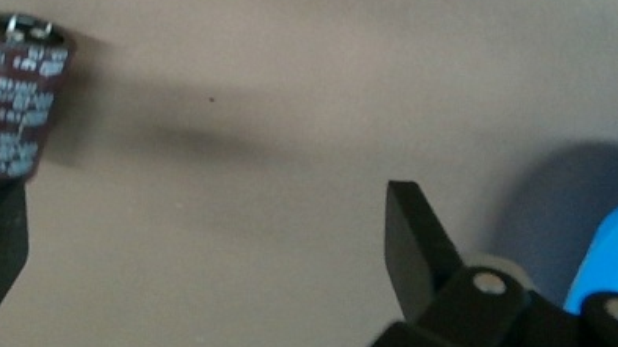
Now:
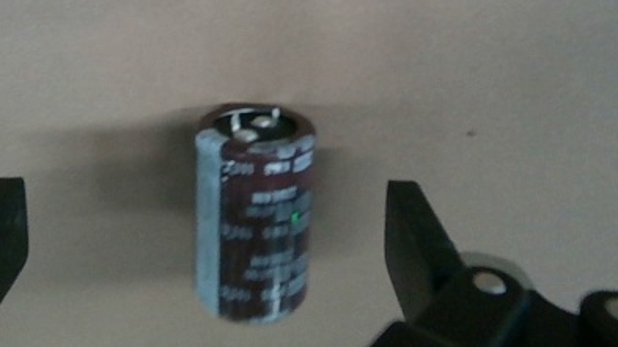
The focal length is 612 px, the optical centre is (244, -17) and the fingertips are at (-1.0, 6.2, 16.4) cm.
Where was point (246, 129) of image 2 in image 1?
[17, 30]
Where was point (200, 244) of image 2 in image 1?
out of view
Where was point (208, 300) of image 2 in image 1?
out of view
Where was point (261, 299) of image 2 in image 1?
out of view
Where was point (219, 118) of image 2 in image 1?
[2, 17]
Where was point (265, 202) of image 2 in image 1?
[7, 89]
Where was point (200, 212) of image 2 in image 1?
out of view
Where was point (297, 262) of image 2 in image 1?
[23, 148]
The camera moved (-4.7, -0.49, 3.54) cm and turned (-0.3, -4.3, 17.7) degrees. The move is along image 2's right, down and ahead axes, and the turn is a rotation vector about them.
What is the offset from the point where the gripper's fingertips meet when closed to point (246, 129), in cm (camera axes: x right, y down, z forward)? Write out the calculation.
In image 1: (17, 30)
Lens distortion: small
Corrected for the turn = (17, 30) rotated by (0.3, 4.3, -17.7) degrees = (91, 84)
Shift in x = 91 - 246 = -155 px
Pixels from centre = 91 - 244 = -153 px
Depth = (focal length × move right - pixels from centre × move ahead) / shift = (612 × (-4.7) - (-153) × 3.54) / (-155) = (-2876.4 - (-541.62)) / (-155) = -2334.78 / (-155) = 15.1 cm
Right of the camera = (x - centre x) × depth / focal length = (246 - 244) × 15.1 / 612 = 0.0 cm
Down from the camera = (y - centre y) × depth / focal length = (129 - (-17)) × 15.1 / 612 = 3.6 cm
From the fingertips = (right, down, depth) - fingertips = (0.0, 3.6, 15.1) - (-1.0, 6.2, 16.4) = (1.0, -2.6, -1.3) cm
Would the fingertips close on that exact spot? no
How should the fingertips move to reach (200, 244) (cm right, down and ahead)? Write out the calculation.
In image 1: out of view, so can't triangulate
Depth ≈ 14.9 cm
Right of the camera = (x - centre x) × depth / focal length = (200 - 244) × 14.9 / 612 = -1.1 cm
Down from the camera = (y - centre y) × depth / focal length = (244 - (-17)) × 14.9 / 612 = 6.4 cm
From the fingertips = (right, down, depth) - fingertips = (-1.1, 6.4, 14.9) - (-1.0, 6.2, 16.4) = (-0.1, 0.2, -1.5) cm
Would the fingertips close on that exact spot? yes
